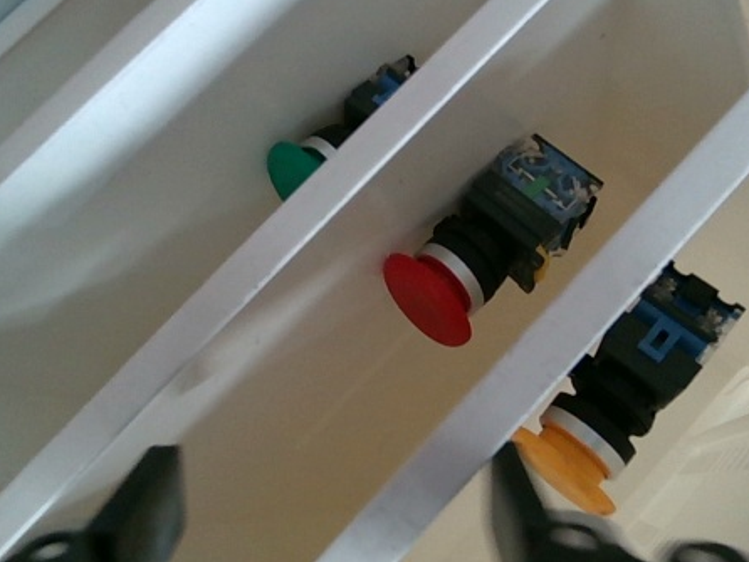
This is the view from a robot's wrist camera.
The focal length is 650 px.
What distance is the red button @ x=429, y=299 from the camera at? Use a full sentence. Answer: Measured from the camera, the red button @ x=429, y=299 is 9.4 inches away.
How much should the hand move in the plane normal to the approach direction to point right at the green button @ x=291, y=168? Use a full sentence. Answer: The gripper should go 0.9 inches to the left and 2.9 inches up.
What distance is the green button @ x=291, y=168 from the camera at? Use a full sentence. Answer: Measured from the camera, the green button @ x=291, y=168 is 10.3 inches away.
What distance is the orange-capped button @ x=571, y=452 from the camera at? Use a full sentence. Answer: Measured from the camera, the orange-capped button @ x=571, y=452 is 8.3 inches away.
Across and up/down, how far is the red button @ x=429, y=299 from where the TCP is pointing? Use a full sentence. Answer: The lateral and vertical move bringing the gripper in line with the red button @ x=429, y=299 is 1.2 inches to the right and 1.1 inches up.
